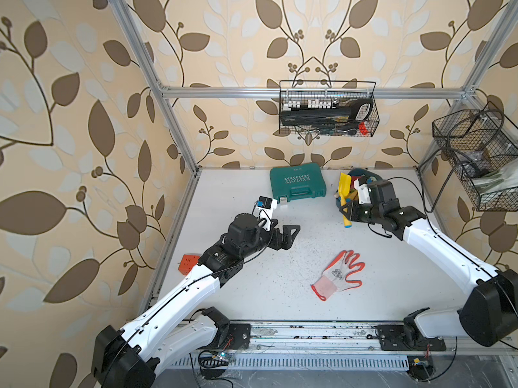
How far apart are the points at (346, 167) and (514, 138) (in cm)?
64.7
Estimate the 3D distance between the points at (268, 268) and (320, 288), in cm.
20.6
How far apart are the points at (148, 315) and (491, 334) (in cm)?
61.1
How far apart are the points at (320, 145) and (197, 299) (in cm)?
86.9
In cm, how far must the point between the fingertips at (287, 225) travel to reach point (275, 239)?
11.0
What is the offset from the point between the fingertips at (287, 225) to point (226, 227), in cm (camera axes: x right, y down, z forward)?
-14.0, -2.5, -19.6
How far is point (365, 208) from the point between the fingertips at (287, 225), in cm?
24.3
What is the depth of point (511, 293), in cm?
41.9
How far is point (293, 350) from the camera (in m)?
0.73
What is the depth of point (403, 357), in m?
0.72
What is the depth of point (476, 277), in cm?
43.6
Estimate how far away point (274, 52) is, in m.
0.84
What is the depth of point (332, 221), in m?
1.04
